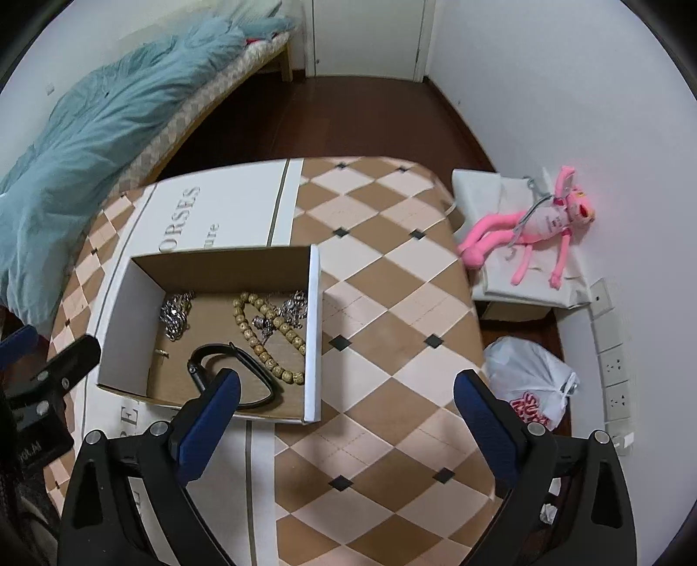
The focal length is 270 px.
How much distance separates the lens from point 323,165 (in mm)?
337

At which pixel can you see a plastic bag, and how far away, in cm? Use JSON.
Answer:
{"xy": [529, 383], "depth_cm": 48.3}

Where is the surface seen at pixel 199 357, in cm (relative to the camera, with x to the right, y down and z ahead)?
(-12.2, 5.1, 19.7)

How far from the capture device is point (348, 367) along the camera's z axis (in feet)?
0.720

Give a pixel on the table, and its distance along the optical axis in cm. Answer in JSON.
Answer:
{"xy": [392, 283], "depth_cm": 25.6}

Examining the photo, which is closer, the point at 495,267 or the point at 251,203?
the point at 251,203

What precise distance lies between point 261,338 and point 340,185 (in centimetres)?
21.0

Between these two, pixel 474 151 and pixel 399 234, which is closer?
pixel 399 234

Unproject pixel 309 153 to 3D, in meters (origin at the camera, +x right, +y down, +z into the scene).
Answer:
(-0.159, -0.629, 1.055)

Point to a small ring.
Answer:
[162, 353]

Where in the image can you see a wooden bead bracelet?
[259, 350]

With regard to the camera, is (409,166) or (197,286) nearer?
(197,286)

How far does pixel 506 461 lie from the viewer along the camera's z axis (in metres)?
0.059

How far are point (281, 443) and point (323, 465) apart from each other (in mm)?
38

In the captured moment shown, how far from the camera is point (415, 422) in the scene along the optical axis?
19.8 cm

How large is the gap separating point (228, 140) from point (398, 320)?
1376 millimetres

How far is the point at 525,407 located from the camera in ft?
1.475

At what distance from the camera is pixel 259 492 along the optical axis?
6.61 inches

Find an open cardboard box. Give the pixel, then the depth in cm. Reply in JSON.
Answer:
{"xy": [312, 331], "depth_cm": 15.8}

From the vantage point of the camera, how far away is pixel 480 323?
69.4 centimetres

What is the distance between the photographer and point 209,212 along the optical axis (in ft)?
0.978

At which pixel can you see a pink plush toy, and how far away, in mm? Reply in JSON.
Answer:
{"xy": [536, 227], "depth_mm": 554}

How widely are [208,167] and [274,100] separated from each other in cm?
78.0
